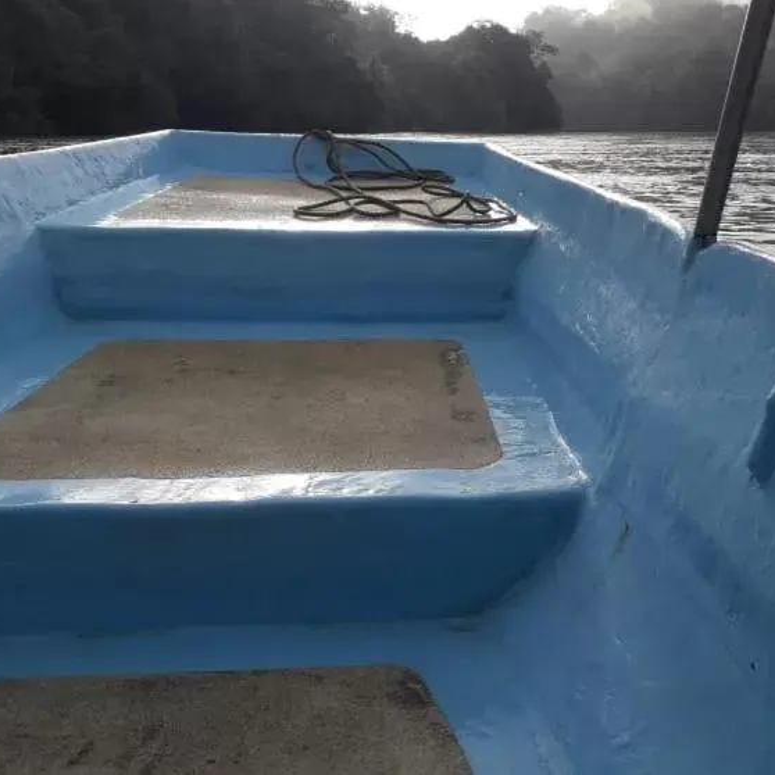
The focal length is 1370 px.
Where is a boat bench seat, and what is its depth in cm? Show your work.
Pixel: (271, 257)
Edge pixels: (43, 245), (515, 271)
Size in the image = sqrt((515 - 43)^2 + (271 - 245)^2) = 473 px
True size ≈ 103.5 cm
Depth = focal length * true size / size in the image = 1370 * 103.5 / 473 = 299.8 cm
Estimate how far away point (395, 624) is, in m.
2.02
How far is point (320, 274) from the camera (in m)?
3.00
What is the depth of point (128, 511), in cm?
194.7
